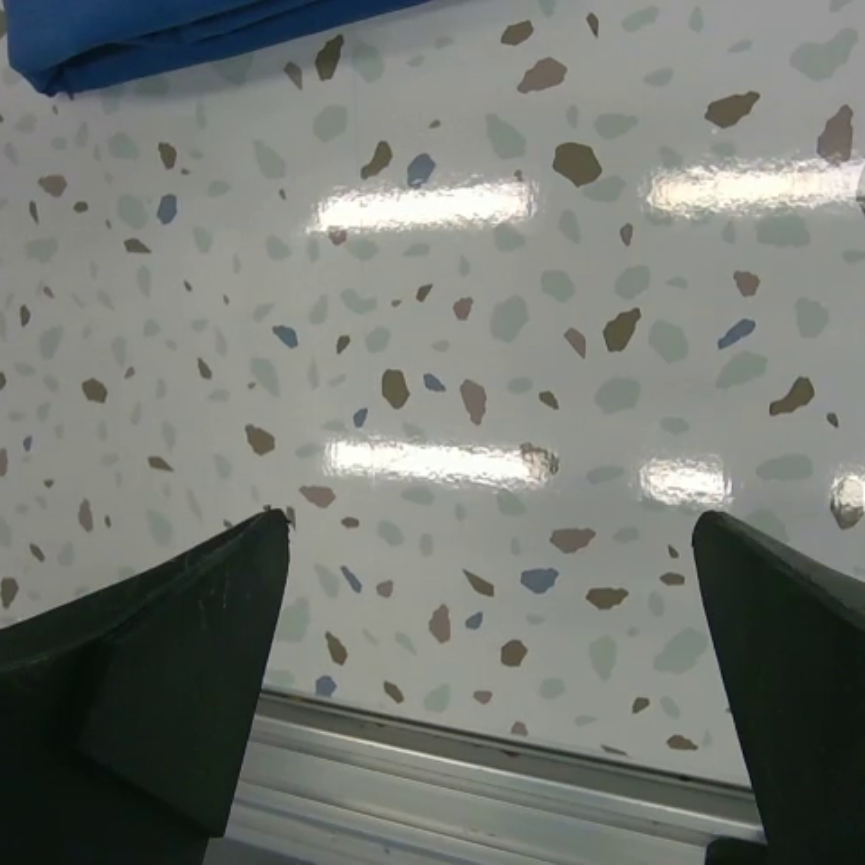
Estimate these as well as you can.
1. Figure out the distance from the fingertips to the blue cloth wrap near (143, 36).
The fingertips are 11.2 inches from the blue cloth wrap near (143, 36).
2. How far are you from the rail near (449, 766)? Measure from the fingertips.
It's 10.6 inches.
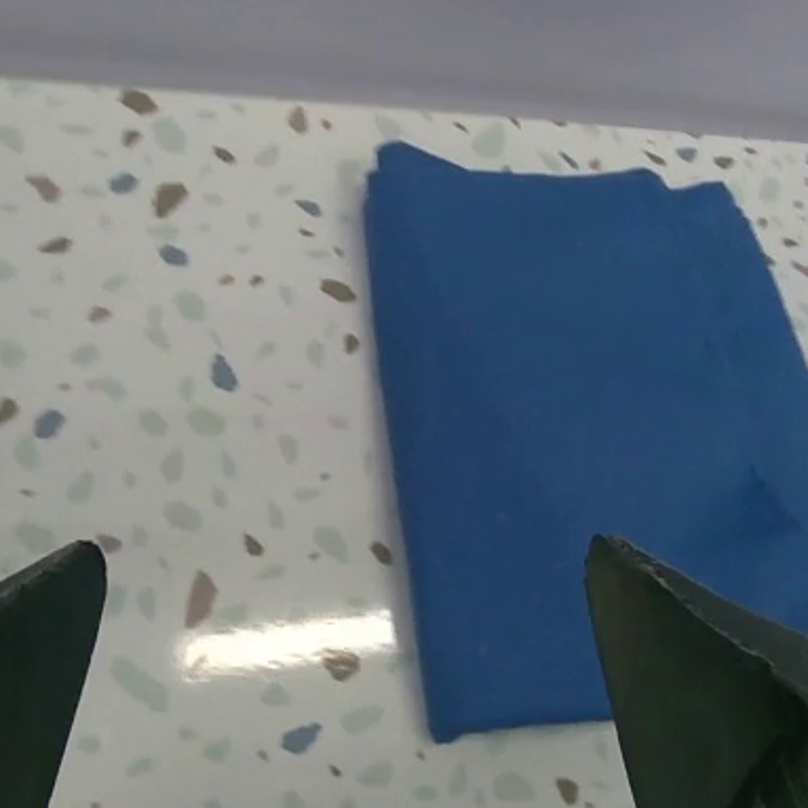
3. Figure out the distance from the fingertips to the blue cloth wrap near (600, 448).
The fingertips are 13.7 inches from the blue cloth wrap near (600, 448).
